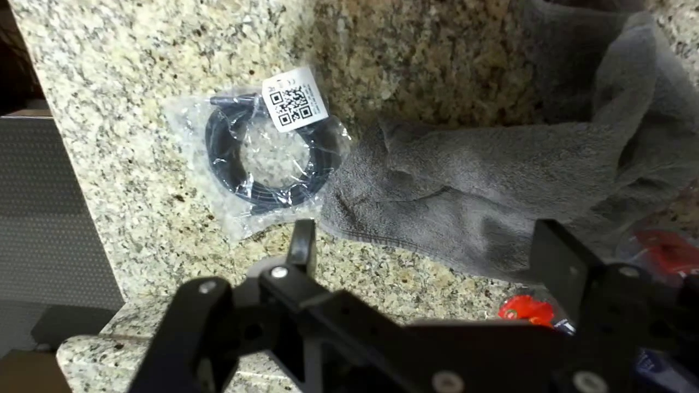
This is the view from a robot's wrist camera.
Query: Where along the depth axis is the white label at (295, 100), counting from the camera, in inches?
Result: ~14.4 in.
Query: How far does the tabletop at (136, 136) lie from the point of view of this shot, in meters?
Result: ~0.445 m.
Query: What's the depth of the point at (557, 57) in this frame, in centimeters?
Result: ~32.3 cm.
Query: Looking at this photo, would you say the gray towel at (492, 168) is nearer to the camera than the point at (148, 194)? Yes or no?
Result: Yes.
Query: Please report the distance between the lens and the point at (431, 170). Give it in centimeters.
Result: ~31.3 cm.
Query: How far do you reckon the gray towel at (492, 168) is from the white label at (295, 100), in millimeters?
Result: ~183 mm.
